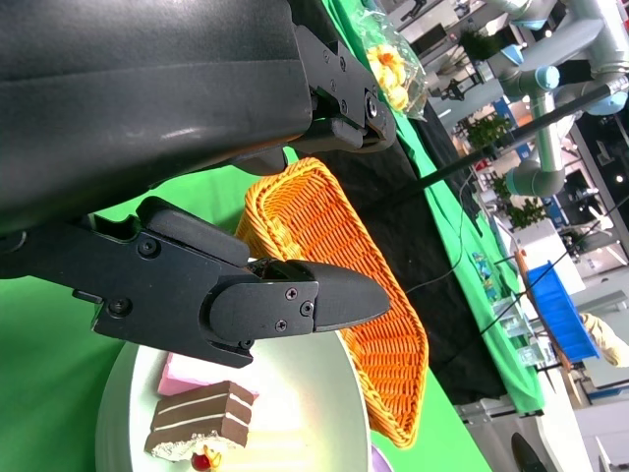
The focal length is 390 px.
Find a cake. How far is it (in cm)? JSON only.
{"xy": [210, 417], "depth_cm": 22.8}
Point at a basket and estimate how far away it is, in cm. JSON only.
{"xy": [300, 216], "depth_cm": 48.7}
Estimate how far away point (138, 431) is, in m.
0.233
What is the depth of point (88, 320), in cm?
25.6
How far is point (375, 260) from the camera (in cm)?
48.2
